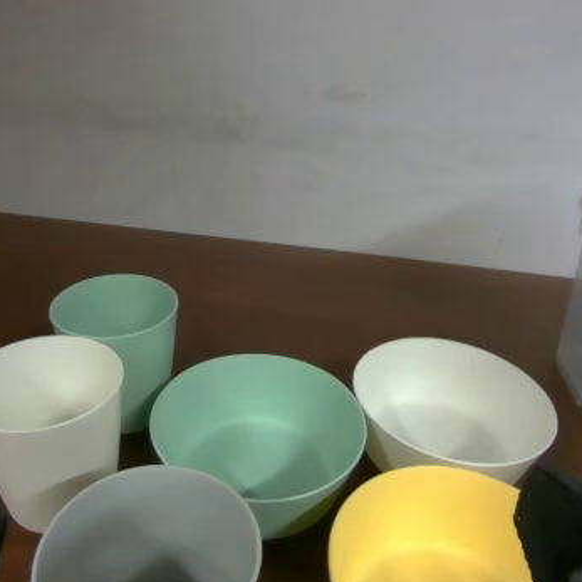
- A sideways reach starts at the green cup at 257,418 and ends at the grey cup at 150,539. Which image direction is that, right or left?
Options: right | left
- left
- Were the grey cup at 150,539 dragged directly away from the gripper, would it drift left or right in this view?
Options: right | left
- left
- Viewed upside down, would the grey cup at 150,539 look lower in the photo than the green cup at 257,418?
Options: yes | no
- no
